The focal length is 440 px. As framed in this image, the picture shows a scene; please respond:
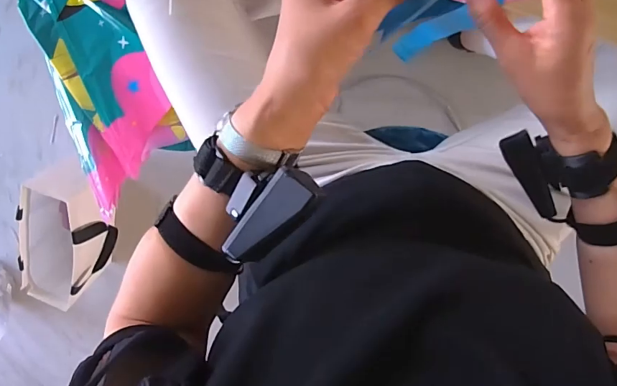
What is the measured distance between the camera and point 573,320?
0.764 feet

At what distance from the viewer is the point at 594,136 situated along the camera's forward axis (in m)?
0.264

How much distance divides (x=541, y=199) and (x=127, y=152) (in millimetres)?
707

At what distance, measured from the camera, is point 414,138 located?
0.561m

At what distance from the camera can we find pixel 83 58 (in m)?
0.722

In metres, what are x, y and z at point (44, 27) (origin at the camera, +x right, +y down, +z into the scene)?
(-0.510, -0.336, 0.709)

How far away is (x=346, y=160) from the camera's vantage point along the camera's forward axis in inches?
18.45

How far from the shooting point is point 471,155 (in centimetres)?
51.5

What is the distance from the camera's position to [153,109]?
0.735 m

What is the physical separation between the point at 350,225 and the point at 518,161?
150mm

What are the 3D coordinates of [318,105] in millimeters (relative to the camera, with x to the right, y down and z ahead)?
(6, -57, 286)

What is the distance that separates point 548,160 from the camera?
11.84 inches

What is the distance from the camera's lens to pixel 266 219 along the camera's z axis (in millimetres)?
275

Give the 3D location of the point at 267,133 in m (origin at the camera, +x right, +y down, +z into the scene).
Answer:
(-0.025, -0.037, 0.275)

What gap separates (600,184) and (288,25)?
242 millimetres

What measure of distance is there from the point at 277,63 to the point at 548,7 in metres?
0.171
